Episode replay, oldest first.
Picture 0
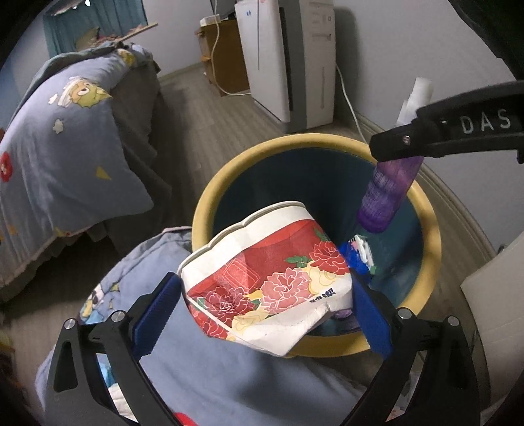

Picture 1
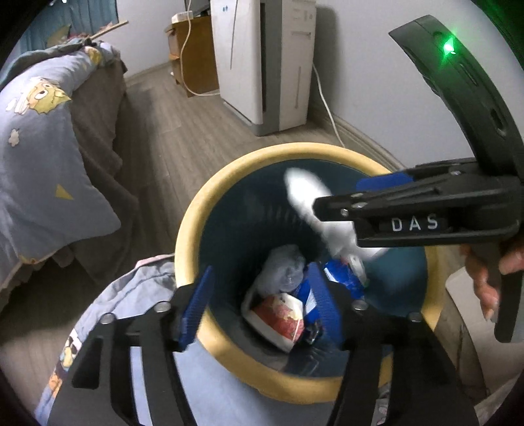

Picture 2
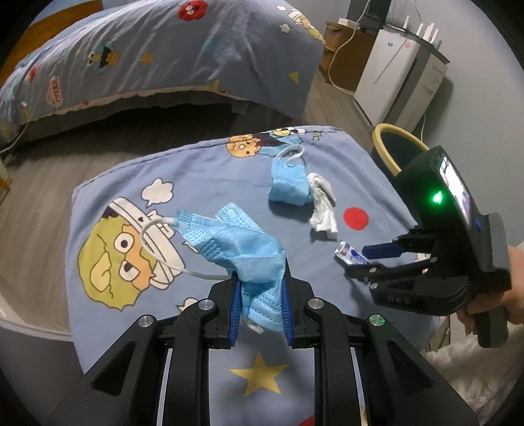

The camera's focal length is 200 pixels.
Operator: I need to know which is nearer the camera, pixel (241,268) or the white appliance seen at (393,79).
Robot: Pixel (241,268)
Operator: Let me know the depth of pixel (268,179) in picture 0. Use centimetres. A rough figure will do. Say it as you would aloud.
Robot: Twenty-seven centimetres
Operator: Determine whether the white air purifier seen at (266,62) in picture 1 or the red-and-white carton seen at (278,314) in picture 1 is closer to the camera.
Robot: The red-and-white carton
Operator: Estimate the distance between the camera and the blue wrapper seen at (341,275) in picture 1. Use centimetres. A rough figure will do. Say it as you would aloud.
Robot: Twenty-seven centimetres
